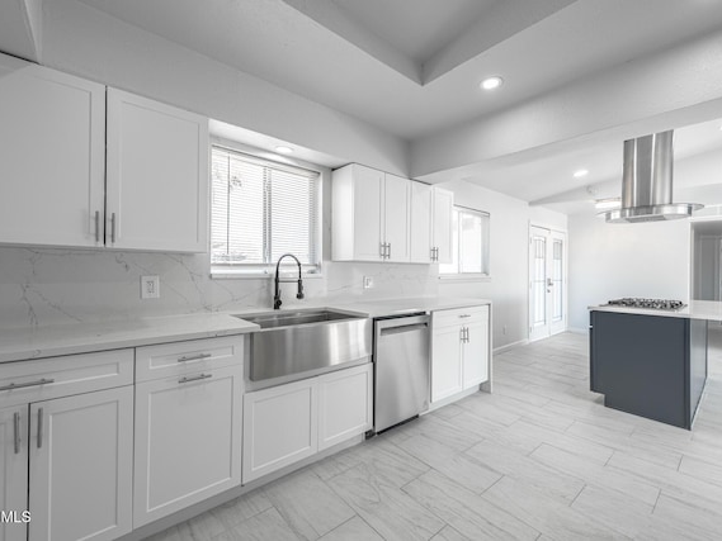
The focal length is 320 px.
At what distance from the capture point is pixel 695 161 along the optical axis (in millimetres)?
4753

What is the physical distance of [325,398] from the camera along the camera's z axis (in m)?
2.09

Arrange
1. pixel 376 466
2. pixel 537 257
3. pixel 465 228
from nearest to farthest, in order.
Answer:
pixel 376 466 → pixel 465 228 → pixel 537 257

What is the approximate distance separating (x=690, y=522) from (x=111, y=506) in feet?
9.13

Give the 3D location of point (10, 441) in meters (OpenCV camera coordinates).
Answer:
(-1.28, 0.62, 1.12)

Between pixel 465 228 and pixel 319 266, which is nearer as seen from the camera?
pixel 319 266

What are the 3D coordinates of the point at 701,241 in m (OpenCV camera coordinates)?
(9.25, -0.80, 9.16)

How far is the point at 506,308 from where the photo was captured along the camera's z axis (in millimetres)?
5266

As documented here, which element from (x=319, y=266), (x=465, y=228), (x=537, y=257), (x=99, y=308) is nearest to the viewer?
(x=99, y=308)

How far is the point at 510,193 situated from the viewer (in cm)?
528

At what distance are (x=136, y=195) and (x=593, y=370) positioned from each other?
4.06 metres

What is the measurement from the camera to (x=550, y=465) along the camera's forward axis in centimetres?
217

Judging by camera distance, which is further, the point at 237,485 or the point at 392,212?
the point at 392,212

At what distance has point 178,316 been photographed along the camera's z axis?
2043 millimetres

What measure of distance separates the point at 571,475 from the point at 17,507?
2778 millimetres

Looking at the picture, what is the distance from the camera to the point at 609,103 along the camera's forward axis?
214 cm

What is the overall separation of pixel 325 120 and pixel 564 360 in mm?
4547

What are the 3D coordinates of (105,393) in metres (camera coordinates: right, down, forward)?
(-1.07, 0.51, 1.30)

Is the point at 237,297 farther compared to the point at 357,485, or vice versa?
the point at 237,297

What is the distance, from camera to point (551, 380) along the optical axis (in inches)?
151

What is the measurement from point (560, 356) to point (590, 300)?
2.62 m

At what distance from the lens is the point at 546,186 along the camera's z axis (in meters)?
5.23

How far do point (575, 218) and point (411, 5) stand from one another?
6.62 metres
